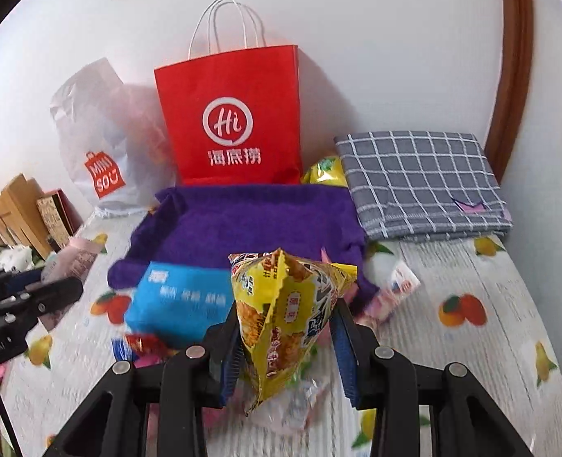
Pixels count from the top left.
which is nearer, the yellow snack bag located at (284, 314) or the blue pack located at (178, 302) The yellow snack bag.
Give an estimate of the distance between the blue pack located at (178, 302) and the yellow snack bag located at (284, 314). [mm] 192 millimetres.
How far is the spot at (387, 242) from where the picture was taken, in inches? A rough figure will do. 14 inches.
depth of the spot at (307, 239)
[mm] 373 millimetres.
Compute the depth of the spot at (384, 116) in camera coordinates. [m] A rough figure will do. 0.44 metres.
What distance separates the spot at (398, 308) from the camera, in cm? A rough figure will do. 27 centimetres.
